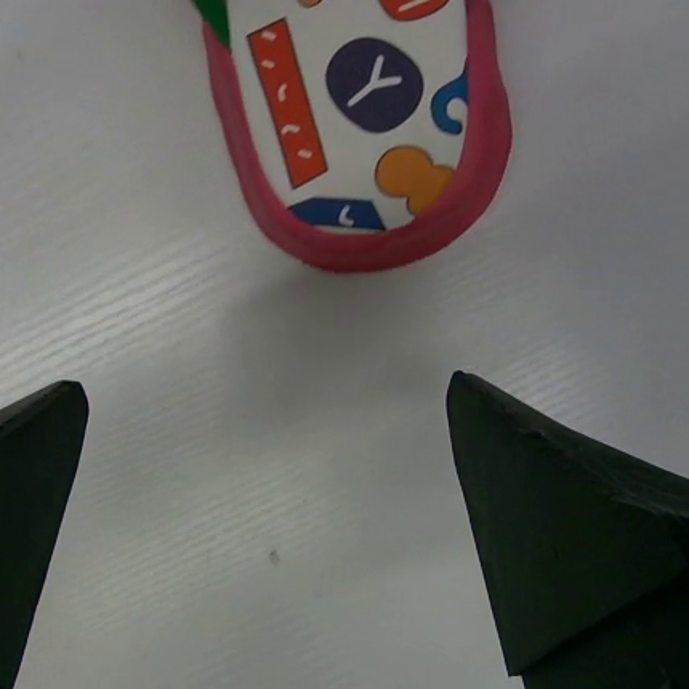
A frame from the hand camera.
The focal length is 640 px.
[INFO] finger-to-flip-flop gap: 3.3 inches
